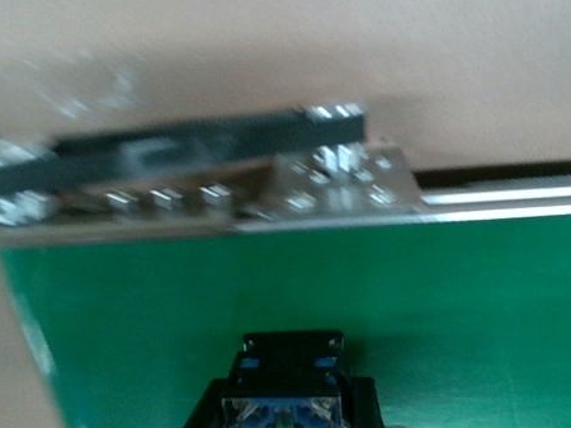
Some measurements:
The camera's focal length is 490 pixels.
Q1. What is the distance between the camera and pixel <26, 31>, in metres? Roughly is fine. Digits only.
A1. 0.20

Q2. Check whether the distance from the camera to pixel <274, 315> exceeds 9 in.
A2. no

